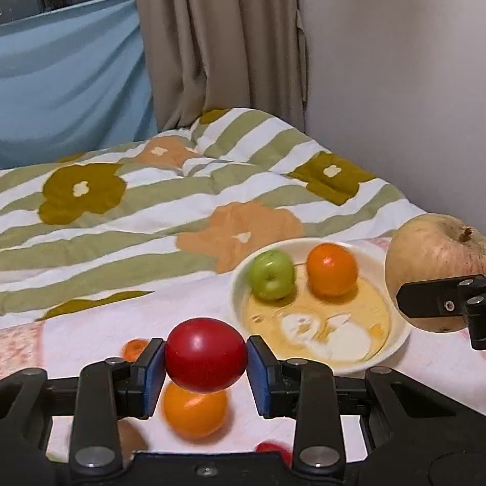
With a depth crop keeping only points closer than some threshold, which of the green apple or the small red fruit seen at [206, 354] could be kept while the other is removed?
the small red fruit
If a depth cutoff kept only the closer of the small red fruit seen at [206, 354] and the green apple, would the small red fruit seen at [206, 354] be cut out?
no
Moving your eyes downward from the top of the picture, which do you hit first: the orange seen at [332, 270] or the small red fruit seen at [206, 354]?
the orange
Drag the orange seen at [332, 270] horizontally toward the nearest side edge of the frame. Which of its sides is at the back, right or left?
left
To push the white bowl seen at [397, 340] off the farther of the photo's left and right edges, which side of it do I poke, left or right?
right
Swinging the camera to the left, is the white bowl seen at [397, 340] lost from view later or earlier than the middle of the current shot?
earlier
